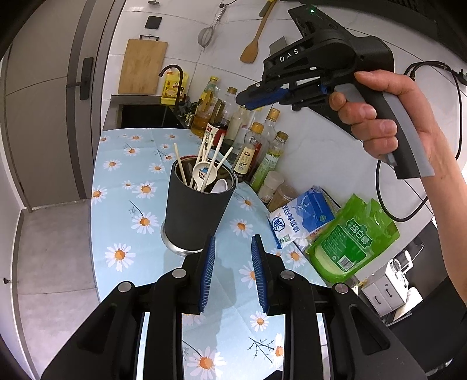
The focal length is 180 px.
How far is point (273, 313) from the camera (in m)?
0.06
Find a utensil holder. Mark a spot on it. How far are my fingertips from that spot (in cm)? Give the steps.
Where the fingertips would meet: pixel (234, 242), depth ≈ 13.1 cm
Utensil holder: pixel (193, 212), depth ≈ 27.1 cm
Ahead = object depth - fingertip depth = 27.1 - 13.1 = 14.0 cm
Right of the fingertips ≈ -6.3 cm
Down from the fingertips ≈ -0.8 cm
Straight-line distance = √(ahead² + right² + down²) = √(14.0² + (-6.3)² + (-0.8)²) = 15.4 cm
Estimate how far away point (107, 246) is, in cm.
27.9
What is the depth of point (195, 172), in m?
0.31
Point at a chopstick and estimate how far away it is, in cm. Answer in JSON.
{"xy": [179, 164], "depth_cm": 28.3}
